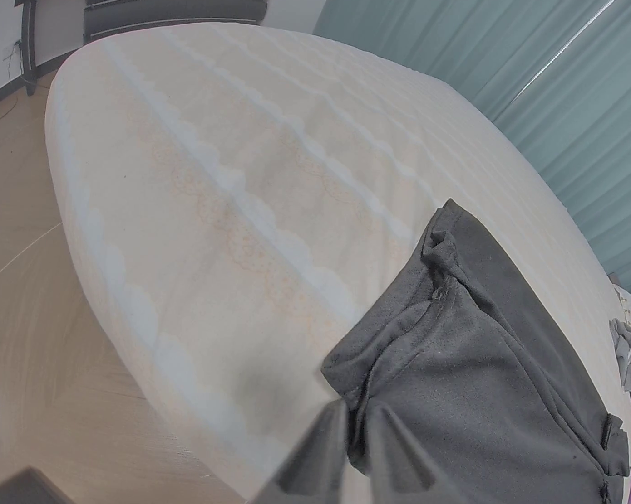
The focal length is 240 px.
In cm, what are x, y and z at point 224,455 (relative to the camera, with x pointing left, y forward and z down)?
(3.9, 6.9, 7.5)

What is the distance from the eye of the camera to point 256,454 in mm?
70

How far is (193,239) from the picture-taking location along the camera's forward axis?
107 millimetres

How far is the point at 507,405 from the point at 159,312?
0.187 meters

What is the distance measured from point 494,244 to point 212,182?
0.210 metres

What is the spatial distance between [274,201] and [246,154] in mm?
42

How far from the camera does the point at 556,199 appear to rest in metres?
0.703

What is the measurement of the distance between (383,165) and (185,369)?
0.678 feet

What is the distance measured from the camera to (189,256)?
0.102 meters

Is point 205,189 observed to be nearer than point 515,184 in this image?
Yes

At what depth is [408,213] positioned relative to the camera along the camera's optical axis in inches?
6.96

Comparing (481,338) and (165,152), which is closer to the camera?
(481,338)

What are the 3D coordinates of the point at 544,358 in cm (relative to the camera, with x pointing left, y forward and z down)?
(-18.1, 12.0, 8.2)

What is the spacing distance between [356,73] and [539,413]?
0.496 meters

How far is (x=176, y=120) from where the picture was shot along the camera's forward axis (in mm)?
144

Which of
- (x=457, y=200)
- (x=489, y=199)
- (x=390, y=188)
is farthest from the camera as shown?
(x=489, y=199)

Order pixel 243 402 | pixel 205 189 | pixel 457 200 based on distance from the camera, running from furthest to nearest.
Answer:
pixel 457 200, pixel 205 189, pixel 243 402

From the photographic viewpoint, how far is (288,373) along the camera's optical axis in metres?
0.088

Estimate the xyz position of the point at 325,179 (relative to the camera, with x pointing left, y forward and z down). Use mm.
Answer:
(-6, 163, -51)

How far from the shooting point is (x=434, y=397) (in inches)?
3.36

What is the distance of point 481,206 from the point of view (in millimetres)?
244

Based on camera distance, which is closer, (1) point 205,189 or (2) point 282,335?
(2) point 282,335

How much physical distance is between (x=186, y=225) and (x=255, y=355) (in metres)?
0.069
